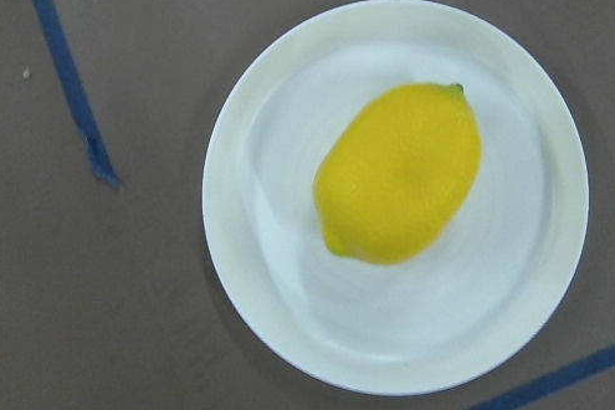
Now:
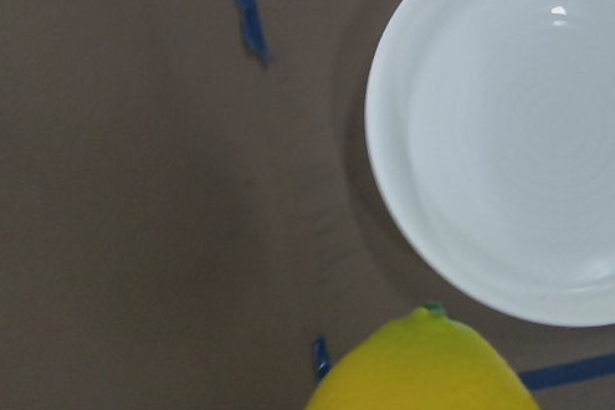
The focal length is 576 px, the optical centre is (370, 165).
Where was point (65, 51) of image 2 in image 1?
out of view
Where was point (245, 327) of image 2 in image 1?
out of view
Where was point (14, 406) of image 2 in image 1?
out of view
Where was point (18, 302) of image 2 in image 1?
out of view
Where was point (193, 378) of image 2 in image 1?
out of view
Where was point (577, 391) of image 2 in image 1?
out of view
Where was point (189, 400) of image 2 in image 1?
out of view
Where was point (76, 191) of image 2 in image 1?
out of view
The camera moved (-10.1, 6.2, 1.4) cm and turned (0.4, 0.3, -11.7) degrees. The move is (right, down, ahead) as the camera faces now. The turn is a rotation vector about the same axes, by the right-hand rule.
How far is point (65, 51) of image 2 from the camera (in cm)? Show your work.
In image 1: out of view, so can't triangulate
Depth by eye ≈ 26.7 cm
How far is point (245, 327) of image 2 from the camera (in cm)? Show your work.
In image 1: out of view, so can't triangulate
Depth by eye ≈ 26.6 cm
